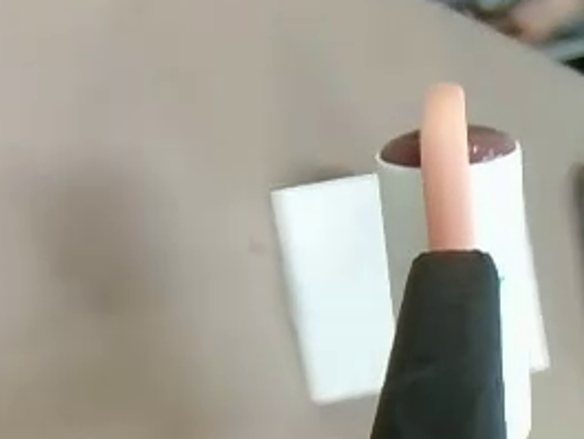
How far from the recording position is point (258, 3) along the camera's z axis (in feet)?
1.304

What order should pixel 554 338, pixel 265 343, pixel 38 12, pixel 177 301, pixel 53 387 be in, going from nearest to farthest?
pixel 53 387, pixel 38 12, pixel 177 301, pixel 265 343, pixel 554 338

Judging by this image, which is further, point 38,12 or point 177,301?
point 177,301

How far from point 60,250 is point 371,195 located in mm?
155

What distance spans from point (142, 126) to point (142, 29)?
0.044m

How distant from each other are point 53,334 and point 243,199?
0.391ft

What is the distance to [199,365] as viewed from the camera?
321 mm

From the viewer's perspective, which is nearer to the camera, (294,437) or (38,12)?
(38,12)

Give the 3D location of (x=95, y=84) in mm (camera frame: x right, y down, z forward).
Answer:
(-78, -54, 308)

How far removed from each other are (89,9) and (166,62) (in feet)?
0.144

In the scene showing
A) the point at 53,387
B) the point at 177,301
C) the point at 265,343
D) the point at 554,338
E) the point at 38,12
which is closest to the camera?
the point at 53,387

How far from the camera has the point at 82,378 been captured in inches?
10.91

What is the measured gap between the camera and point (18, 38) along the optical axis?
0.930ft

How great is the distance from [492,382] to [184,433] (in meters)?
0.208

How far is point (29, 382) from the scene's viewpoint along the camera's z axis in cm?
26.0

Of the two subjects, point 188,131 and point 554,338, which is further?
point 554,338

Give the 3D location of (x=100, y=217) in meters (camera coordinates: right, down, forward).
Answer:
(-0.073, -0.002, 0.298)

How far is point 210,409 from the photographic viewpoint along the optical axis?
320 millimetres

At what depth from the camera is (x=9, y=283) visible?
26.3 cm

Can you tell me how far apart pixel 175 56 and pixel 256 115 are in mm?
54

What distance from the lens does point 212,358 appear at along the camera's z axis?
0.327 metres

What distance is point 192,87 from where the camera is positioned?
0.351 m

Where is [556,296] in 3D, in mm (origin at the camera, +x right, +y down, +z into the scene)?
(217, 61, 628)
